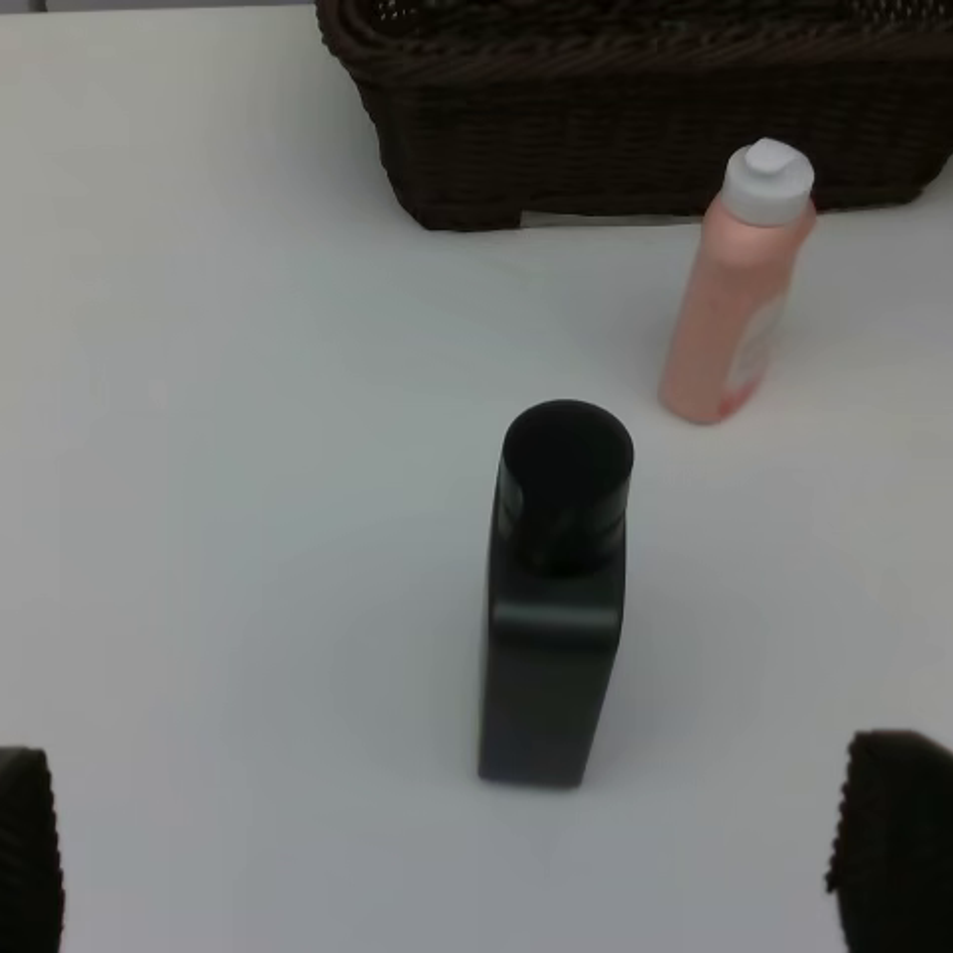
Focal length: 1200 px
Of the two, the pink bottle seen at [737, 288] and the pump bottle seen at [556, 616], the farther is the pink bottle.
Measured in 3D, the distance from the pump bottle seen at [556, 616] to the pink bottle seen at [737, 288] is 164 millimeters.
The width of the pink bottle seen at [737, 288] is 33 millimeters.
